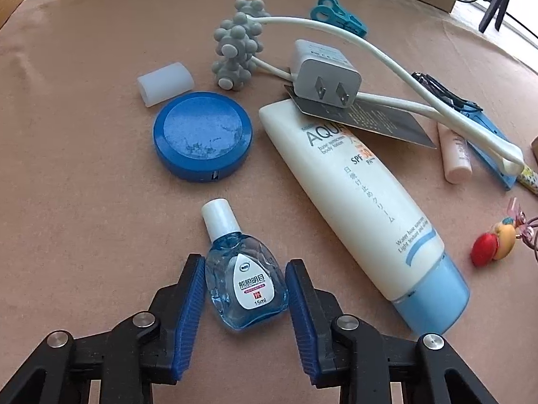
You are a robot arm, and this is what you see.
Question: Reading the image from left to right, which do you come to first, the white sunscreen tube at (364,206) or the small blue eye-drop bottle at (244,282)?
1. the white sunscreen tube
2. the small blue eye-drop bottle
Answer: 2.

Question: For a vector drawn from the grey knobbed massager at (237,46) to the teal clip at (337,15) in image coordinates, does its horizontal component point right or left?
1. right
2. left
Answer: 1.

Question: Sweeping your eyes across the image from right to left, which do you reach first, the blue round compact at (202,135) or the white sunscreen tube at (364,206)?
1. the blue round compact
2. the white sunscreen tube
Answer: 2.

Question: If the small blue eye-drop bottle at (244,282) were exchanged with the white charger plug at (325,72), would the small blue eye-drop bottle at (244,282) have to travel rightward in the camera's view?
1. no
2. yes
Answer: 2.

